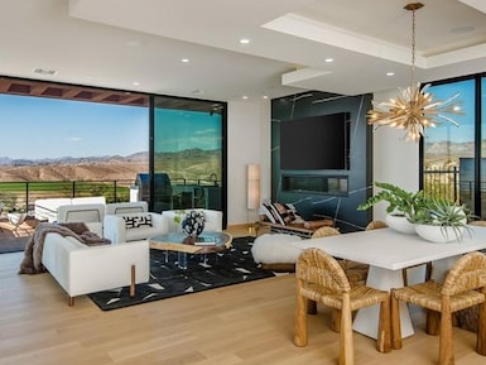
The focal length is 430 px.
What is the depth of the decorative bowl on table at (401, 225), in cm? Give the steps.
Endpoints: (385, 219), (414, 227)
Real span: about 28.6 cm
Span in pixels = sqrt((414 - 385)^2 + (227 - 219)^2) = 30 px
Depth = focal length * real span / span in pixels = 430 * 28.6 / 30 = 409.9 cm
